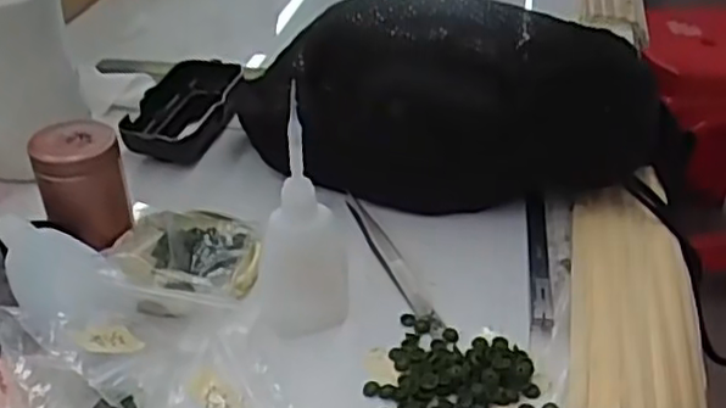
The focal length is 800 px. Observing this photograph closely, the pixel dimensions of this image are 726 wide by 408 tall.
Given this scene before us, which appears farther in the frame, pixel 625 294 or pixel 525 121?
pixel 525 121

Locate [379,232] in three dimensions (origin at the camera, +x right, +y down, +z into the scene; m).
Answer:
(0.010, 0.017, 0.463)

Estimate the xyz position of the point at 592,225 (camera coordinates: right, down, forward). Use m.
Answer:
(0.136, 0.013, 0.471)

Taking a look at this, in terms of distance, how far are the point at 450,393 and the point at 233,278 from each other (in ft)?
0.42

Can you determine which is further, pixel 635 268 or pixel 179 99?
pixel 179 99

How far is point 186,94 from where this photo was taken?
610mm

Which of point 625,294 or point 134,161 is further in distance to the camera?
point 134,161

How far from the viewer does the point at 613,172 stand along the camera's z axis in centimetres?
52.9

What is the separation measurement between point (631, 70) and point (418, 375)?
0.24 meters

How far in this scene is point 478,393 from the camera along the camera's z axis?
0.36 meters

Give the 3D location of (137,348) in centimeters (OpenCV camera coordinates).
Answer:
(-10.2, 6.6, 36.5)

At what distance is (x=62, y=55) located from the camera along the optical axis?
498mm

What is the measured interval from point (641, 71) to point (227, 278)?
276mm

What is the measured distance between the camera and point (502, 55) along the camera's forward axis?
473 millimetres

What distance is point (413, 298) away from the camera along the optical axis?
16.51 inches

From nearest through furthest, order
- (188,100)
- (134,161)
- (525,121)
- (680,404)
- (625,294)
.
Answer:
(680,404)
(625,294)
(525,121)
(134,161)
(188,100)

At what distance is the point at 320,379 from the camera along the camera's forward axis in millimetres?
371

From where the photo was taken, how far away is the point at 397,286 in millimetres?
423

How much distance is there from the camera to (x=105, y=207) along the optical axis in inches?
17.48

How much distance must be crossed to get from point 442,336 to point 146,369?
14.3 centimetres

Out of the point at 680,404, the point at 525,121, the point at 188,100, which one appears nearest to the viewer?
the point at 680,404

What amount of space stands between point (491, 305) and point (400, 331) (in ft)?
0.17

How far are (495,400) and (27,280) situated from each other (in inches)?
9.08
